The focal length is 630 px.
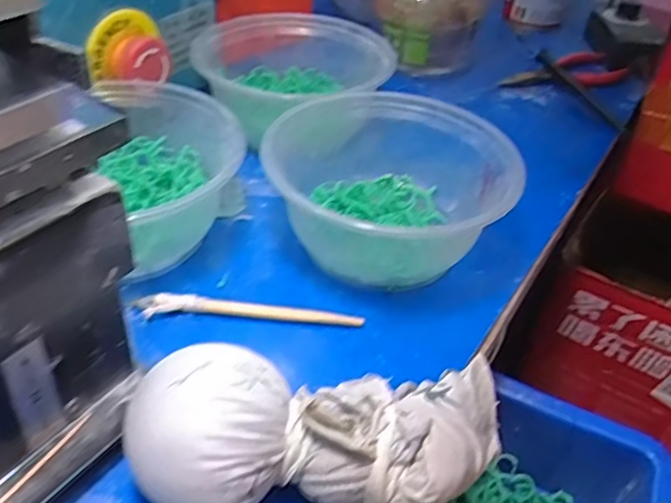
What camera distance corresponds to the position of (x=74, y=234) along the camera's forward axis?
7.92 inches

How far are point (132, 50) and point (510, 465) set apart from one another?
1.123 feet

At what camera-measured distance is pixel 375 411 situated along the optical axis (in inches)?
9.21

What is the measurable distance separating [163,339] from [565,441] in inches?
9.37

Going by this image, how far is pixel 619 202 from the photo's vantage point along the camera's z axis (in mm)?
594

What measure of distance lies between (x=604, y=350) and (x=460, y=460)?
1.223 feet

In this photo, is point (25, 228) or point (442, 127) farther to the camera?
point (442, 127)

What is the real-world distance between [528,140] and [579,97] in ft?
0.19

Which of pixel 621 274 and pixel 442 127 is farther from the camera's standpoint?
pixel 621 274

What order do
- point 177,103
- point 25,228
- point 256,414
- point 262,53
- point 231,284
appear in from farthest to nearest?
point 262,53
point 177,103
point 231,284
point 256,414
point 25,228

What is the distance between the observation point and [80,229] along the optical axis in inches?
7.98

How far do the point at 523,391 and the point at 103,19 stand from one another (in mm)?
332

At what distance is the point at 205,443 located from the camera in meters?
0.21

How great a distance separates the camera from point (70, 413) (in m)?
0.24

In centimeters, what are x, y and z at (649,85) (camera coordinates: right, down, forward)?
(26.2, -13.8, 52.8)

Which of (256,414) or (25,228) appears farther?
(256,414)

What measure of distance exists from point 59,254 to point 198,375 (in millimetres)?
64

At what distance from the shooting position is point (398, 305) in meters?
0.33

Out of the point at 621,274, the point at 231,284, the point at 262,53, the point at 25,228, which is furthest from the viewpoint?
the point at 621,274

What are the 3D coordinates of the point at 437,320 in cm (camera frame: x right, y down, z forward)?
(5.3, 3.5, 32.5)

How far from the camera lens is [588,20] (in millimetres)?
635

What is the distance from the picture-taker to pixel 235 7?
0.52 metres

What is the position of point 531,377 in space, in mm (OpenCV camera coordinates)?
(188, 121, 605)
